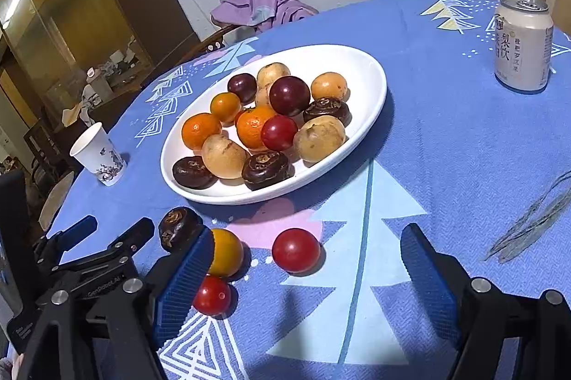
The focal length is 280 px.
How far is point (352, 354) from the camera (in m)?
0.133
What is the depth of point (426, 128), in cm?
24.2
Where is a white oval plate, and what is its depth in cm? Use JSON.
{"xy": [364, 75], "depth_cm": 29.4}
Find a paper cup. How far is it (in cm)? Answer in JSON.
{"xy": [93, 149], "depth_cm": 32.8}
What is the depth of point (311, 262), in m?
0.174
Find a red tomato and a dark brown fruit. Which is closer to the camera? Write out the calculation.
Red tomato: at (213, 298), depth ≈ 16.7 cm
Dark brown fruit: at (267, 168), depth ≈ 22.2 cm
Depths: 16.7 < 22.2
Closer to the camera: red tomato
